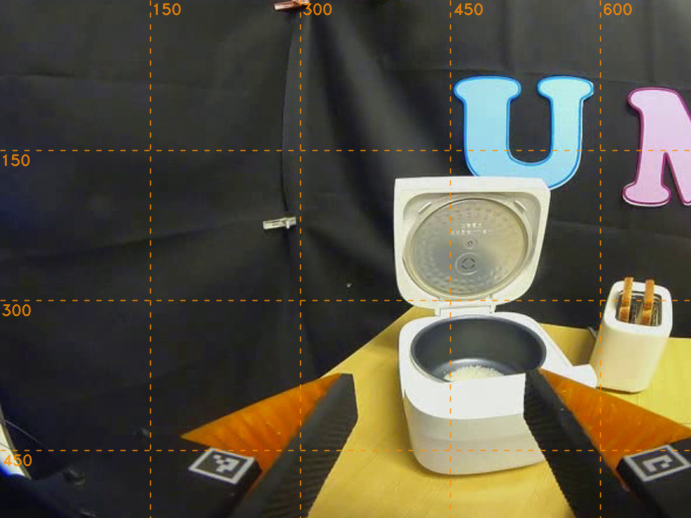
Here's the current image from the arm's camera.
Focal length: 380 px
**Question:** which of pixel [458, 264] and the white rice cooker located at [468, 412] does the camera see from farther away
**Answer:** pixel [458, 264]

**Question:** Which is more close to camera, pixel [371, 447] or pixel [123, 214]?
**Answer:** pixel [371, 447]

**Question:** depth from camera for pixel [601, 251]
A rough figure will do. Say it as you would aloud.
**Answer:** seventy-one centimetres

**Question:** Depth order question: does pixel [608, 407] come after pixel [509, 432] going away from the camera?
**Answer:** no

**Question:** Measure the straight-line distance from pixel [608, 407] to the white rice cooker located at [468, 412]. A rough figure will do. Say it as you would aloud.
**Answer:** twenty-seven centimetres

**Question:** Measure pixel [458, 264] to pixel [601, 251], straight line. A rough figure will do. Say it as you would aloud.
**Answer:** forty-two centimetres

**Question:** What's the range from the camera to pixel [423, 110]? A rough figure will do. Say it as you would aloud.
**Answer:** eighty-three centimetres

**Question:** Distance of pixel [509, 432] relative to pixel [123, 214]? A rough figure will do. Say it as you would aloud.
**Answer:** eighty-four centimetres

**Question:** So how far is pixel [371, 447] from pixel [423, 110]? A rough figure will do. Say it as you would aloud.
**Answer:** eighty-two centimetres

